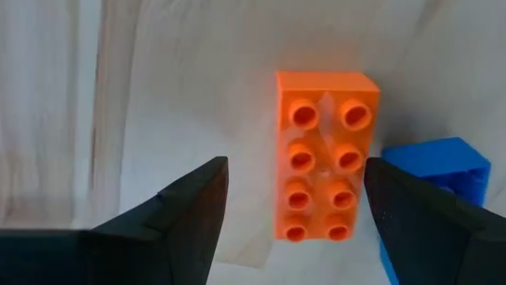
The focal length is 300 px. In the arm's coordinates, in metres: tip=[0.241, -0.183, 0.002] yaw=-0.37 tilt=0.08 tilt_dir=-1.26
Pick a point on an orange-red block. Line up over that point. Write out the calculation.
Orange-red block: pixel (329, 100)
Where the gripper would land: (302, 172)
Error right in the image ≈ 0.007 m
Error up in the image ≈ 0.029 m
Image right, in the arm's axes = (cos(yaw), sin(yaw)) = (cos(-0.37), sin(-0.37)) = (0.932, -0.362)
Image up, in the arm's axes = (-sin(yaw), cos(yaw)) = (0.362, 0.932)
Move = error right × image right + error up × image up = 0.007 × (0.932, -0.362) + 0.029 × (0.362, 0.932) = (0.017, 0.024) m
Goal = tip + move = (0.241, -0.183) + (0.017, 0.024) = (0.258, -0.159) m
Length of the move = √(0.017² + 0.024²) = 0.029 m
Already lined up (within 0.02 m)? 0.029 ≥ 0.02, so no
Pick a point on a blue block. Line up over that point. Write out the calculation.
Blue block: pixel (443, 160)
Where the gripper would land: (302, 172)
Error right in the image ≈ 0.054 m
Error up in the image ≈ 0.002 m
Image right, in the arm's axes = (cos(yaw), sin(yaw)) = (cos(-0.37), sin(-0.37)) = (0.932, -0.362)
Image up, in the arm's axes = (-sin(yaw), cos(yaw)) = (0.362, 0.932)
Move = error right × image right + error up × image up = 0.054 × (0.932, -0.362) + 0.002 × (0.362, 0.932) = (0.051, -0.018) m
Goal = tip + move = (0.241, -0.183) + (0.051, -0.018) = (0.292, -0.201) m
Length of the move = √(0.051² + (-0.018)²) = 0.054 m
Already lined up (within 0.02 m)? 0.054 ≥ 0.02, so no
